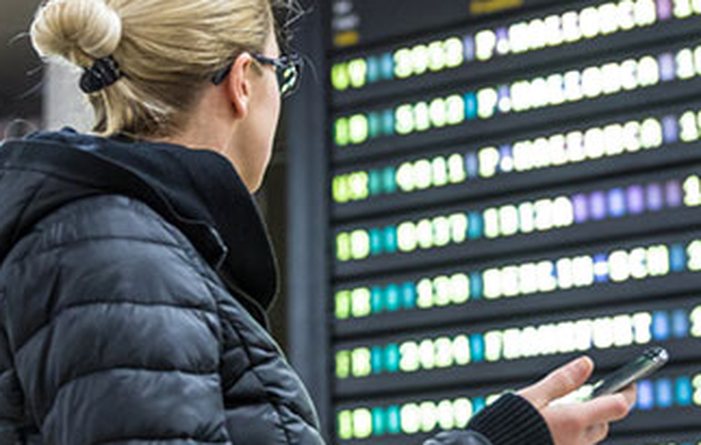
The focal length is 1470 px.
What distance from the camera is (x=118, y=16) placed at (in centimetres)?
153

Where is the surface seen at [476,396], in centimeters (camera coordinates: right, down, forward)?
(34, 47, 398)

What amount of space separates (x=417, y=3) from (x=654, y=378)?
1.32 metres

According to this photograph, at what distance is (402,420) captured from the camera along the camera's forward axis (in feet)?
13.4

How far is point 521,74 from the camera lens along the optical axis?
410 centimetres

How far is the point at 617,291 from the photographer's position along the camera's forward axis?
3.83 m

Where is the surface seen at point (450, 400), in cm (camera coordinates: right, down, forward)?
(28, 49, 403)

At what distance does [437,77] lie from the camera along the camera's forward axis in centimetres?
424

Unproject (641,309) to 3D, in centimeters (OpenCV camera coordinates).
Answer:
(76, 23, 380)

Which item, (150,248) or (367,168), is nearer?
(150,248)

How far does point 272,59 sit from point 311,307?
266 centimetres

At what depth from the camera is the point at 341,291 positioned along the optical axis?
4281 millimetres

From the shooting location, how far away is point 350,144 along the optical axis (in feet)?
14.3

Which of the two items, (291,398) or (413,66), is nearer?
(291,398)

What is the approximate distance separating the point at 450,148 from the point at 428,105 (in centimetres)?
15

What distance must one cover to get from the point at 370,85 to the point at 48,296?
120 inches

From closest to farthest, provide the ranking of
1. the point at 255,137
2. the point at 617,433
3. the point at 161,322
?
the point at 161,322, the point at 255,137, the point at 617,433

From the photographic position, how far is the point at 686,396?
12.1ft

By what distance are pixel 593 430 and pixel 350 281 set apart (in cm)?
280

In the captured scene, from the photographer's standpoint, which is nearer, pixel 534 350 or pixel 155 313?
pixel 155 313

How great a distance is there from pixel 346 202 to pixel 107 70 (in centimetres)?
280

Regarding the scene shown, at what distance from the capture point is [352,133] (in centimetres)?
437

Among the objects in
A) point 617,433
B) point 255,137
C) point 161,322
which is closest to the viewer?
point 161,322
